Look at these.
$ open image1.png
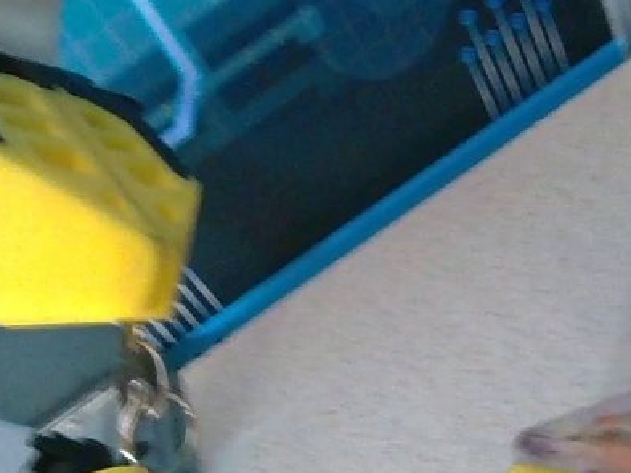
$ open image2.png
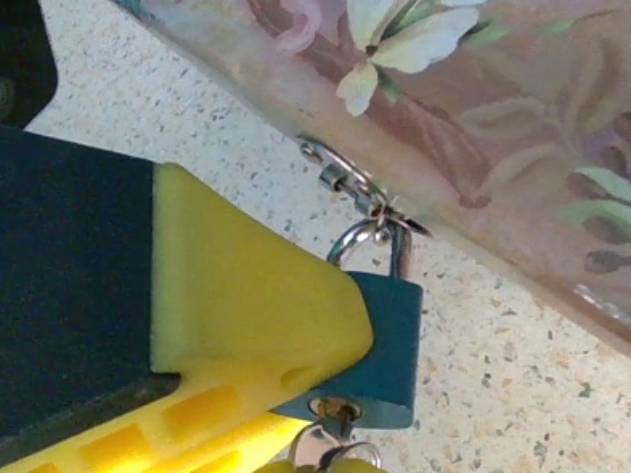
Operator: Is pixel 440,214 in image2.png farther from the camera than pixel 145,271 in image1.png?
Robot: No.
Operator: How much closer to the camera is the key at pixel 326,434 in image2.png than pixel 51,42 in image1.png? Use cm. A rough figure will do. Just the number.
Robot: 7
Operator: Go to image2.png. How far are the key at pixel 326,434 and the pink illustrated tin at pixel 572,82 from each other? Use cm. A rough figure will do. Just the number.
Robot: 6
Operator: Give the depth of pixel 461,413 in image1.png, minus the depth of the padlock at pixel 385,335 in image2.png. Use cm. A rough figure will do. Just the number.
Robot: 38
